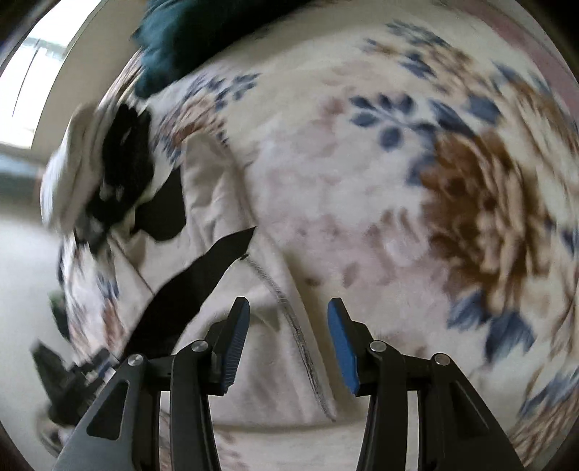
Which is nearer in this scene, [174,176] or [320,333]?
[320,333]

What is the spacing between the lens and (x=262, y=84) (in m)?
0.240

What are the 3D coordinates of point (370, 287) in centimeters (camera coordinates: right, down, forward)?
(6.4, 3.5, 16.5)

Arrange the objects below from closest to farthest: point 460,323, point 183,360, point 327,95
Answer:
point 183,360 < point 460,323 < point 327,95

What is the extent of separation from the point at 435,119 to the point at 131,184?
1.479 ft

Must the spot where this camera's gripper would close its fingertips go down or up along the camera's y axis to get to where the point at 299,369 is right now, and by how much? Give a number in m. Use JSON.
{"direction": "down", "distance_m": 0.063}

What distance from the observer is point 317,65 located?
0.689 ft

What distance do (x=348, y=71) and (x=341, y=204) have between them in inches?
6.54

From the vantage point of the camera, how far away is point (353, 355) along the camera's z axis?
71 millimetres

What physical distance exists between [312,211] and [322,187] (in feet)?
0.077

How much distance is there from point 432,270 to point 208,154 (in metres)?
0.241

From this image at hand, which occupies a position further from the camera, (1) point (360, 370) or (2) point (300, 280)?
(2) point (300, 280)

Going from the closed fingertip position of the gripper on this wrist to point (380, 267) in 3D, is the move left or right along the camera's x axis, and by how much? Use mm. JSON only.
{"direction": "right", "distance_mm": 71}

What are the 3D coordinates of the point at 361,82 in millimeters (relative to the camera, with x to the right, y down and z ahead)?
(79, -175, 186)

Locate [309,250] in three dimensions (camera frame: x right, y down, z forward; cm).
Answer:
(1.7, 0.6, 19.1)

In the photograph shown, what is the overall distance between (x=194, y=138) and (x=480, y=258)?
298mm

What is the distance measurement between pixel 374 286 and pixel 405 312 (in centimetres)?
3.4

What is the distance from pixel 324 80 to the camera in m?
0.204

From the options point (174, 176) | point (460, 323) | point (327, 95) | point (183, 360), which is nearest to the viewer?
point (183, 360)

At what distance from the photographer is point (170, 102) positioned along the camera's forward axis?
0.337 m

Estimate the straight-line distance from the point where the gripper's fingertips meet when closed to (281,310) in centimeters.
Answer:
3.5

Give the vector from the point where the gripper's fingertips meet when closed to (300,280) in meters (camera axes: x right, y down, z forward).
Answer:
(0.008, -0.004, 0.061)

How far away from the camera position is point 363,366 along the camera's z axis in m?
0.067

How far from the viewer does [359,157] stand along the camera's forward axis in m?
0.182

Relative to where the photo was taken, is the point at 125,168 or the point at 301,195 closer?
the point at 301,195

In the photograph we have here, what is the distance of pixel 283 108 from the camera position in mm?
221

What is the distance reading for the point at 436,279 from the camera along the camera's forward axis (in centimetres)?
14.3
